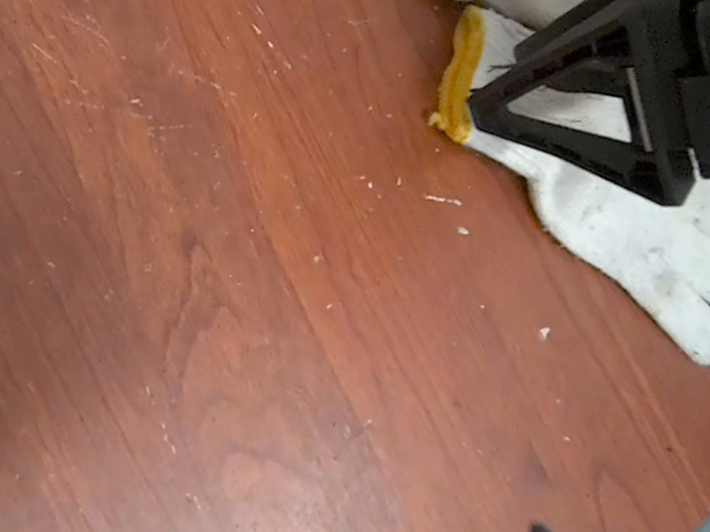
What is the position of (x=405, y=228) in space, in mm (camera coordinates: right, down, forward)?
(18, -16, 299)

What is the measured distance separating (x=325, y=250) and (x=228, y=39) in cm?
9.0

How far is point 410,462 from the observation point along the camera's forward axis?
0.928 feet

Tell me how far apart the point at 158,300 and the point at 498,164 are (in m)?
0.174

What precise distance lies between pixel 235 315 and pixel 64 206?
7.4cm

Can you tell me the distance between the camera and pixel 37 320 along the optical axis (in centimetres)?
21.4

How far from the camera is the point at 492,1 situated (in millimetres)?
334

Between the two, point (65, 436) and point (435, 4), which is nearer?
point (65, 436)

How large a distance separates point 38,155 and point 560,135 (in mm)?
200

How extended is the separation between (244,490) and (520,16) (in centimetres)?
24.4

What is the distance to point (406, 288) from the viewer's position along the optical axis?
295mm

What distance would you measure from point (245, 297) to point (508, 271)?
127 millimetres

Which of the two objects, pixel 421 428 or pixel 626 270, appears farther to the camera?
pixel 626 270

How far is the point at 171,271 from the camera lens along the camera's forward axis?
0.242 m

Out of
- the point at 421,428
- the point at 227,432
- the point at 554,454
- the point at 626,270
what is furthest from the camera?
the point at 626,270

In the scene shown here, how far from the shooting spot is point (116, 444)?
0.734 feet

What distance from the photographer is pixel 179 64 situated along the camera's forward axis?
0.255 metres

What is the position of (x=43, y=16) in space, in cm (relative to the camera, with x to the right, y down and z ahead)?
(-11.6, -8.7, 22.8)

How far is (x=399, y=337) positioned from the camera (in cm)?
28.9

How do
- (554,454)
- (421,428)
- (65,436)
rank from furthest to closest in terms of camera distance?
(554,454)
(421,428)
(65,436)

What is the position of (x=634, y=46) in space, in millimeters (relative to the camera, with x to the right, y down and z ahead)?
(91, -71, 250)

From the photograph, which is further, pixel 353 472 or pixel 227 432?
pixel 353 472

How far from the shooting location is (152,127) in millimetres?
245
